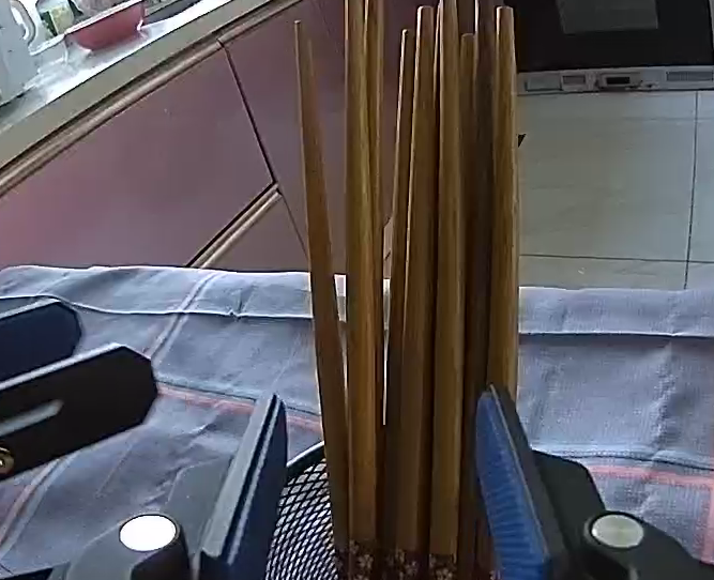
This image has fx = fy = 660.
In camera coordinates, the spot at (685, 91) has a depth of 82 inches.
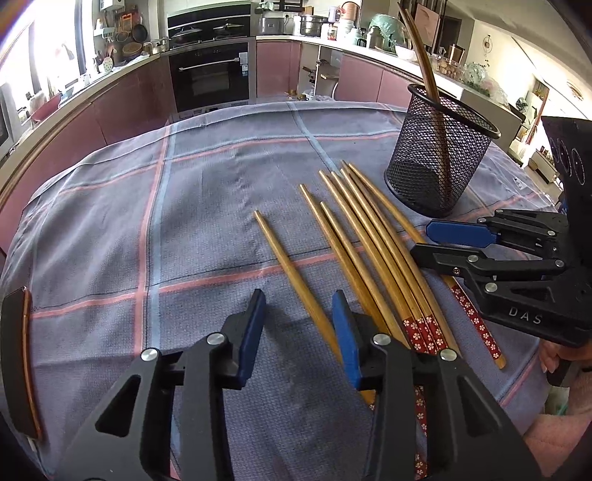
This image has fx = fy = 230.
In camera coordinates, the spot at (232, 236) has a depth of 6 inches.
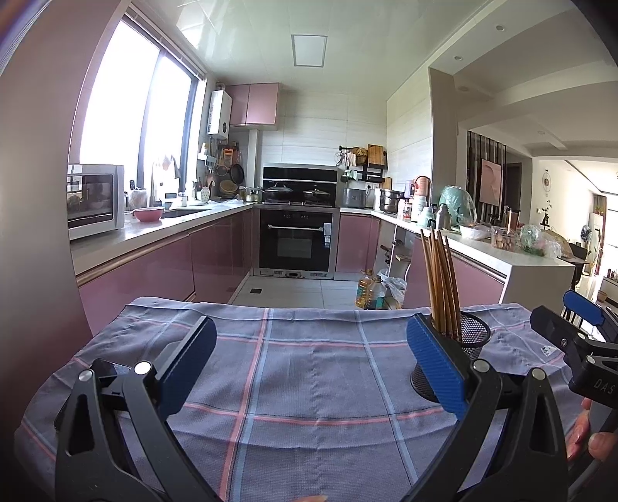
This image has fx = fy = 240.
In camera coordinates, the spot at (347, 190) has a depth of 101 inches.
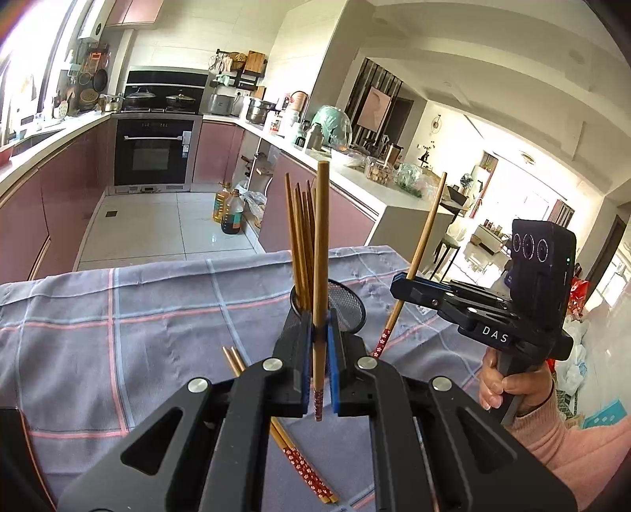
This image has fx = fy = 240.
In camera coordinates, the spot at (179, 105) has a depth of 66 inches.
